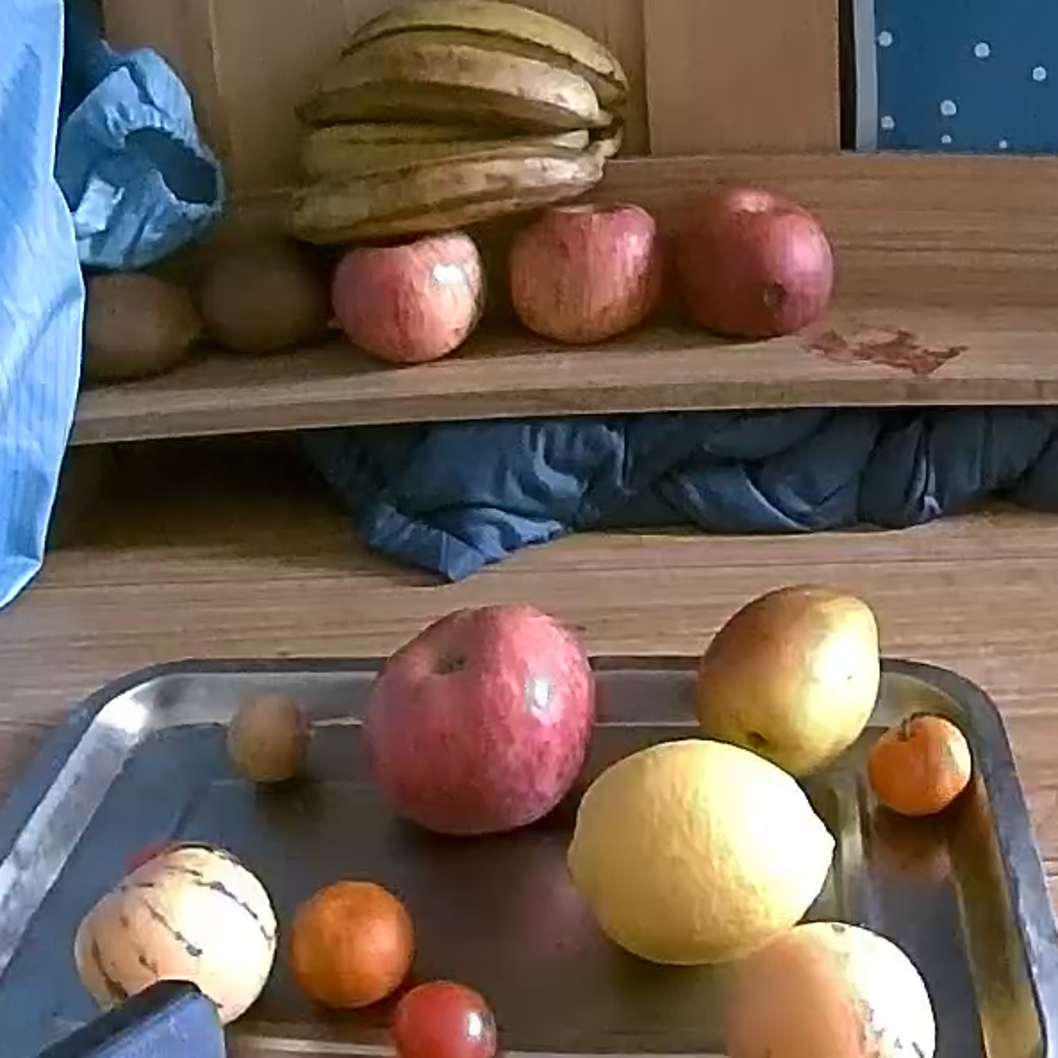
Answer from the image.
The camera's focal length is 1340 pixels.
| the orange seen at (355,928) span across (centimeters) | 3.2 |
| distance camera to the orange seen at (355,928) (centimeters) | 31.9 |
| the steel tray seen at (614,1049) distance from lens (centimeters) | 31.3 |
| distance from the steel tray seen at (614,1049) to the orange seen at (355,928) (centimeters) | 7.0 |
